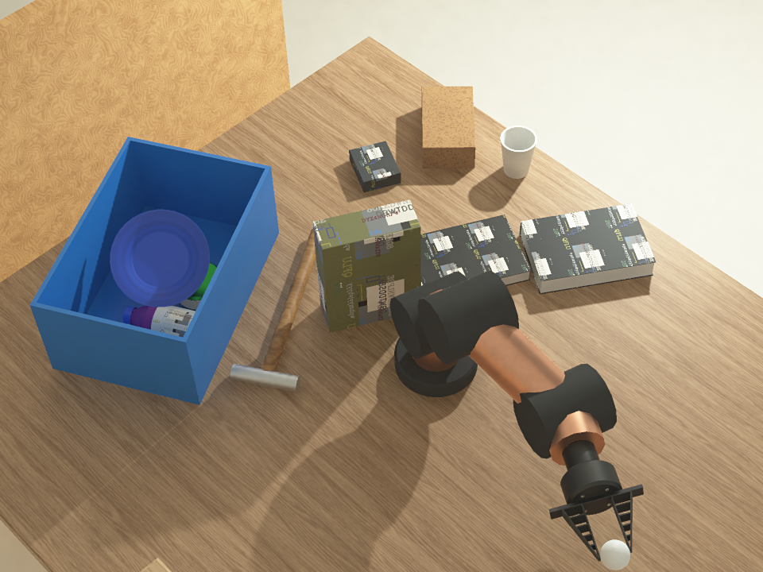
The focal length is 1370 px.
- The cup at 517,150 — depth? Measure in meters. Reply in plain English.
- About 2.43 m.
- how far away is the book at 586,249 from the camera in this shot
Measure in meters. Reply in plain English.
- I'd estimate 2.34 m.
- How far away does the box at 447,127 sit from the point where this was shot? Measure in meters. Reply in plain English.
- Close to 2.51 m.
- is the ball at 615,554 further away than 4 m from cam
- no
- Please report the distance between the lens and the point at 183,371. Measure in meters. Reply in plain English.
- Roughly 2.14 m from the viewpoint.
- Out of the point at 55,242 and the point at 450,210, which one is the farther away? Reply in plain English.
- The point at 55,242 is further.
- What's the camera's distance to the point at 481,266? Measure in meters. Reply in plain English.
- The point at 481,266 sits about 2.34 m away.
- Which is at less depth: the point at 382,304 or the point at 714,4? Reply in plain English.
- It's the point at 382,304.
